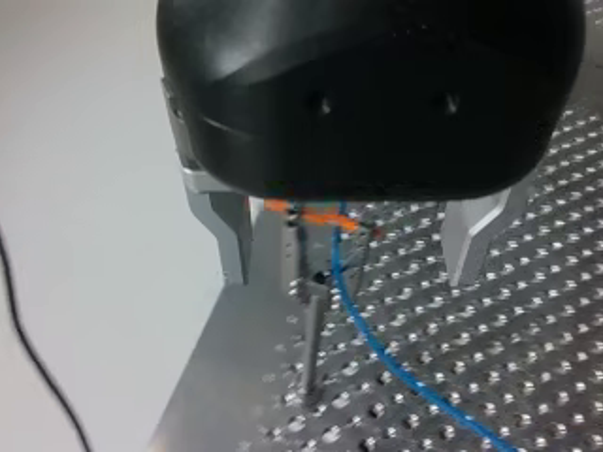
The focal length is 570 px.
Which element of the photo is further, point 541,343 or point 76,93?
point 76,93

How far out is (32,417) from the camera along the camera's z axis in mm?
330

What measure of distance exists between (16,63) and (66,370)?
309 millimetres

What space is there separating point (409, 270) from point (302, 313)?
3.14 inches

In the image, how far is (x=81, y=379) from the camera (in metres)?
0.34

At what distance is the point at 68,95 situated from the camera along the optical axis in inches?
19.35

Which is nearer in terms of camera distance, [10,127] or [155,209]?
[155,209]

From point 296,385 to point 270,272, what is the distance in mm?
79

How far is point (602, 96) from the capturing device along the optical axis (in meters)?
0.49

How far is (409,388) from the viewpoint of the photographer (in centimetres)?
32.9

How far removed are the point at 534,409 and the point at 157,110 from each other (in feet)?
1.18

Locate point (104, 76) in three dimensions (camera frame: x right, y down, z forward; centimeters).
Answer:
(-17.2, -13.1, 50.8)

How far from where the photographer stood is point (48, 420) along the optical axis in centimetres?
32.9

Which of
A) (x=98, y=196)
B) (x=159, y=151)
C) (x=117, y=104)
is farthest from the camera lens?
(x=117, y=104)

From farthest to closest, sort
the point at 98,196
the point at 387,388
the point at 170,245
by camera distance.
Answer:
the point at 98,196, the point at 170,245, the point at 387,388

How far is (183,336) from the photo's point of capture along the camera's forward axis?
0.36m

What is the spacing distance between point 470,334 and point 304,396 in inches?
4.41

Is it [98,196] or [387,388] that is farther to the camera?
[98,196]

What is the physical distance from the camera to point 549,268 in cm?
38.3

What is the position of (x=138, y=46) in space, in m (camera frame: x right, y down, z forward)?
(-0.150, -0.166, 0.537)

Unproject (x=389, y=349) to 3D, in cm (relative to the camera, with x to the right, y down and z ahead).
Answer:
(5.3, 7.5, 34.3)

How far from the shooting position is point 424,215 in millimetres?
405

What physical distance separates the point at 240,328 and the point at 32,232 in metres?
0.17
